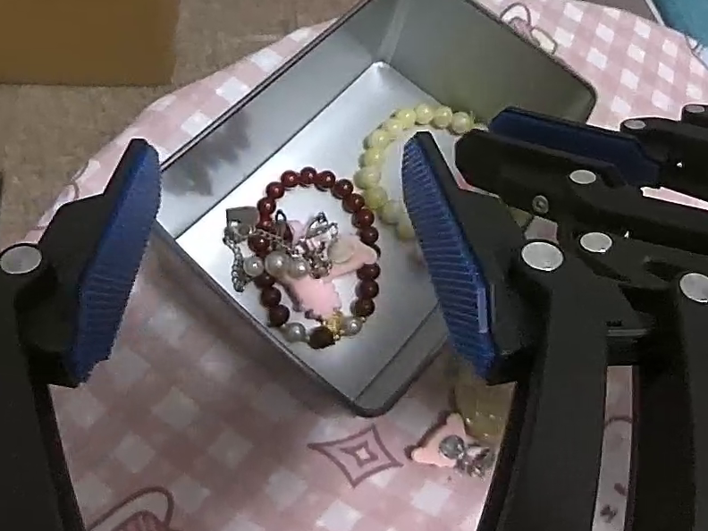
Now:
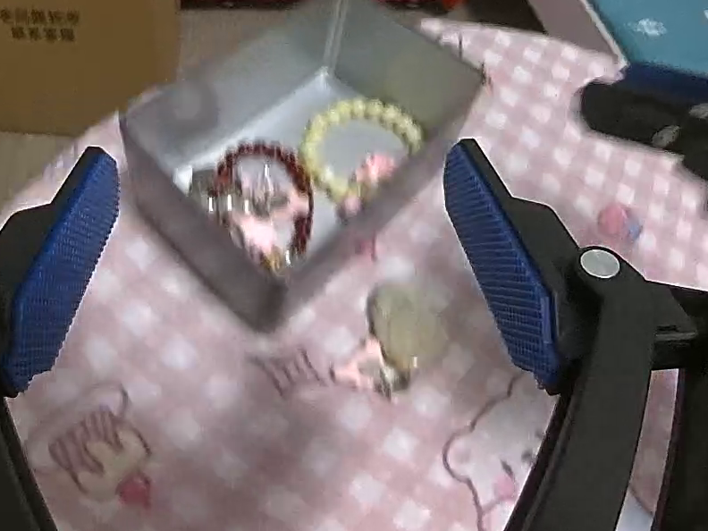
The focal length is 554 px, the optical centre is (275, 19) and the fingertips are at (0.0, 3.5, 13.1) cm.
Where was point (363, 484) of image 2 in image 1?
out of view
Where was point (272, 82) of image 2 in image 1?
[318, 86]
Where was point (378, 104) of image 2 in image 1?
[447, 111]
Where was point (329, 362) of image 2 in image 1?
[404, 442]
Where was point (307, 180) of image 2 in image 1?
[370, 218]
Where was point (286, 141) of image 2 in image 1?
[341, 169]
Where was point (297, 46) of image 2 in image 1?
[347, 37]
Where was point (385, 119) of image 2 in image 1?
[457, 128]
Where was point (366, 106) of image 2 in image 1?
[433, 114]
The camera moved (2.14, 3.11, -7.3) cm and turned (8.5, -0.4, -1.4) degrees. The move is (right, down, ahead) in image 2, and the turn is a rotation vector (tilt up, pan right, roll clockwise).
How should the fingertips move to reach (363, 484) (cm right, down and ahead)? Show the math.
Same point in image 1: out of view, so can't triangulate
Depth ≈ 16.1 cm
Right of the camera ≈ 3.5 cm
Down from the camera ≈ 18.6 cm
From the fingertips = (right, down, depth) - fingertips = (3.5, 18.6, 16.1) - (0.0, 3.5, 13.1) = (3.5, 15.1, 3.0) cm
Would the fingertips close on that exact spot? no
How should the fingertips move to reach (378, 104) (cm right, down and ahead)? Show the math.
Same point in image 1: (447, 111)
Lens distortion: small
With the camera's turn undone = (447, 111) rotated by (-8.5, 0.4, 1.4) degrees = (454, 203)
Disparity in y = 203 - 104 = 99 px
Pixels from centre = 203 - 19 = 184 px
Depth = (focal length × move down - pixels from centre × move ahead) / disparity = (554 × 3.11 - 184 × (-7.3)) / 99 = (1722.94 - (-1343.2)) / 99 = 3066.14 / 99 = 31.0 cm
Right of the camera = (x - centre x) × depth / focal length = (378 - 275) × 31.0 / 554 = 5.8 cm
Down from the camera = (y - centre y) × depth / focal length = (104 - 19) × 31.0 / 554 = 4.8 cm
From the fingertips = (right, down, depth) - fingertips = (5.8, 4.8, 31.0) - (0.0, 3.5, 13.1) = (5.8, 1.3, 17.9) cm
Would the fingertips close on that exact spot? no
